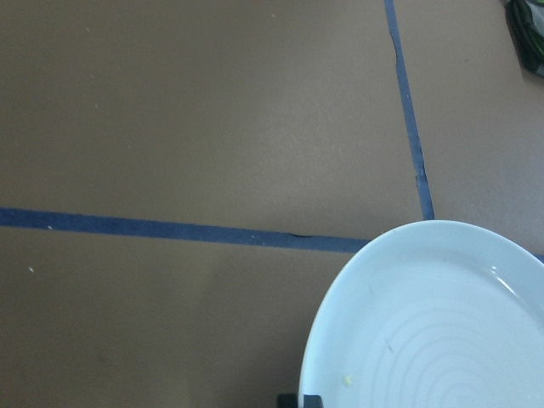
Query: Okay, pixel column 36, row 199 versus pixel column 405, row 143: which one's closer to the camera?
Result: pixel column 36, row 199
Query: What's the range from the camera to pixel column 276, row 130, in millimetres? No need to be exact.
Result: 265
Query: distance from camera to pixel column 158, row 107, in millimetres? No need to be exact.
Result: 244
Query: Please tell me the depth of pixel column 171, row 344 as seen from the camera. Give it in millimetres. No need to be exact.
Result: 197
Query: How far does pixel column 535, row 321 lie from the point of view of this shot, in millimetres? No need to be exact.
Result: 225
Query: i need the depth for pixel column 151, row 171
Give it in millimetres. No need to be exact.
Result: 228
